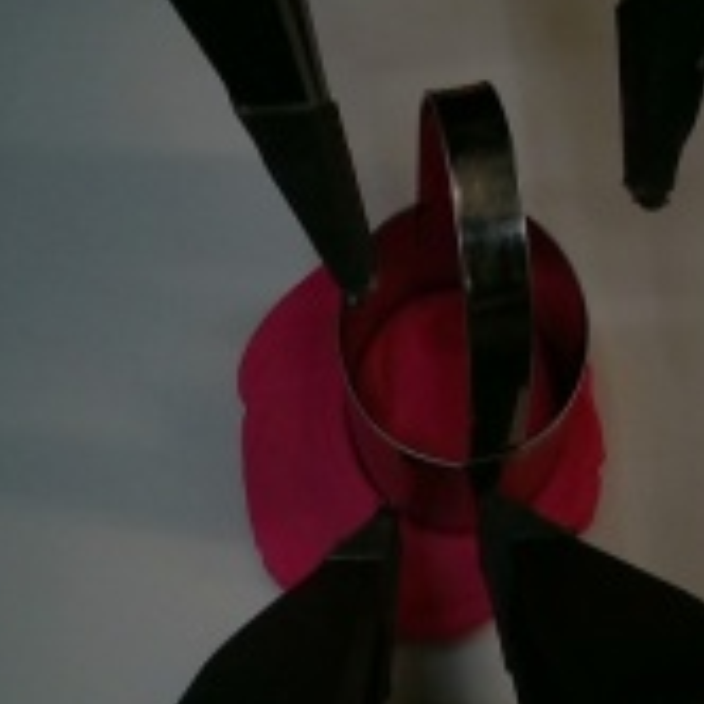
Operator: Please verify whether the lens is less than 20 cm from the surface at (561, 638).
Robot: yes
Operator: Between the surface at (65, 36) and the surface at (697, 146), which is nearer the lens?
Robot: the surface at (697, 146)
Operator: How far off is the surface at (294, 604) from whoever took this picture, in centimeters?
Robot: 9.8 cm
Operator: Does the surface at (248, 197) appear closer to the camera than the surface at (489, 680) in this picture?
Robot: no
